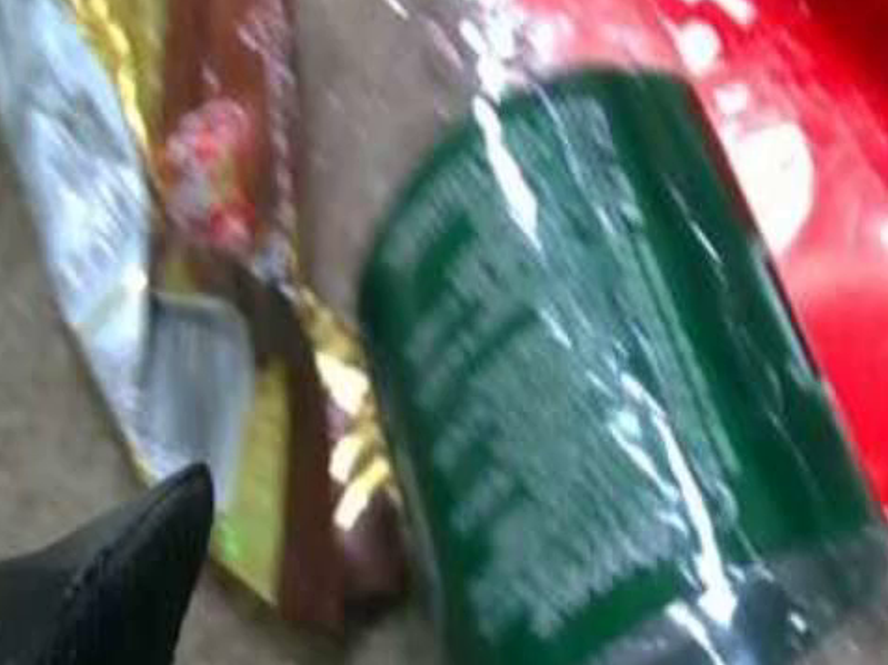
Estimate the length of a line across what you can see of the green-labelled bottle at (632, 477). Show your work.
Physical size: about 5.3 cm
Opposite edges: (412, 526), (844, 432)
Size in pixels = sqrt((844 - 412)^2 + (526 - 432)^2) = 442 px
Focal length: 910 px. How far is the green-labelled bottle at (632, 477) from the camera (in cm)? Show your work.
Depth = focal length * physical size / size in pixels = 910 * 5.3 / 442 = 10.9 cm
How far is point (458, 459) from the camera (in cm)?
10.7
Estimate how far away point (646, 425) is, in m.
0.100
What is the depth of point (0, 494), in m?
0.159
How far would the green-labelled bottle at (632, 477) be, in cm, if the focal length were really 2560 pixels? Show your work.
Depth = focal length * physical size / size in pixels = 2560 * 5.3 / 442 = 30.7 cm
